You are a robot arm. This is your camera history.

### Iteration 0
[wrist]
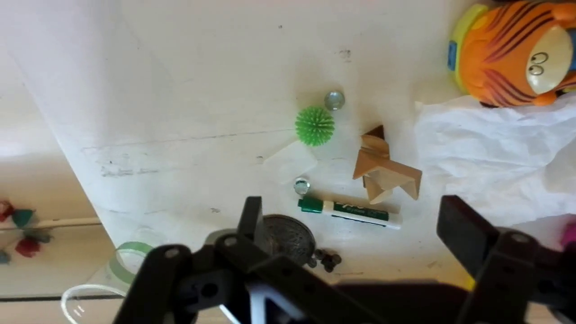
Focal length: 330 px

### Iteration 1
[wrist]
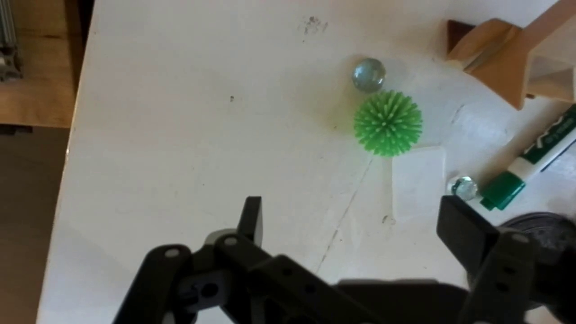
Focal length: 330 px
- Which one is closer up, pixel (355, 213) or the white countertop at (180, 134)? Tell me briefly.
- the white countertop at (180, 134)
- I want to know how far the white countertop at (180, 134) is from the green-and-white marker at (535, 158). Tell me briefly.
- 22.7 centimetres or so.
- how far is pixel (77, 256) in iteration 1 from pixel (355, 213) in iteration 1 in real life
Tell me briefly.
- Best guess: 19.5 centimetres.
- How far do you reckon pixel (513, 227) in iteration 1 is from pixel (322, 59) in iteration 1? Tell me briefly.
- Close to 18.8 centimetres.
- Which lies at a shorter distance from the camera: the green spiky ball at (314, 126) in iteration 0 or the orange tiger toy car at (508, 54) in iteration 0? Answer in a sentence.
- It looks like the orange tiger toy car is nearer.
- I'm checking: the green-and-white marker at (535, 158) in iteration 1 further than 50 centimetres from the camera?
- No.
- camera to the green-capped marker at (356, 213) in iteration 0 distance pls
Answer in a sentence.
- That's 37.4 centimetres.
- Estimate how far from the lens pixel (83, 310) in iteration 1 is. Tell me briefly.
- Close to 24.5 centimetres.
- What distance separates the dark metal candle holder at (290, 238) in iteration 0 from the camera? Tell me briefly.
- Maybe 41.3 centimetres.
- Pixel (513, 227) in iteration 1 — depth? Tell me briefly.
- Close to 24.4 centimetres.
